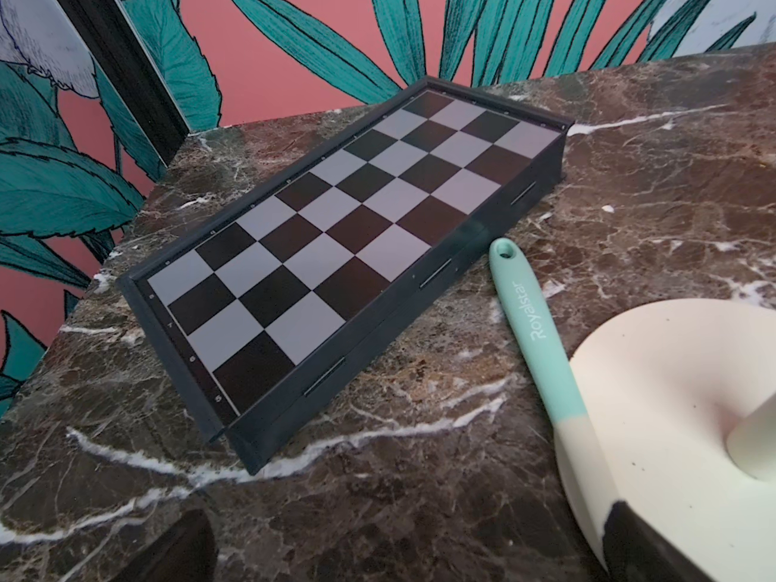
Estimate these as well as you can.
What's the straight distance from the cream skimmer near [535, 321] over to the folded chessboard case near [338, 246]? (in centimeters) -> 10.5 centimeters
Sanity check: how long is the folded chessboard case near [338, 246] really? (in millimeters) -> 246 millimeters
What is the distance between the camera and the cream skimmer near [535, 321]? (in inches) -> 7.4 inches
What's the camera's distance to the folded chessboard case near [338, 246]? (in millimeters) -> 208 millimeters
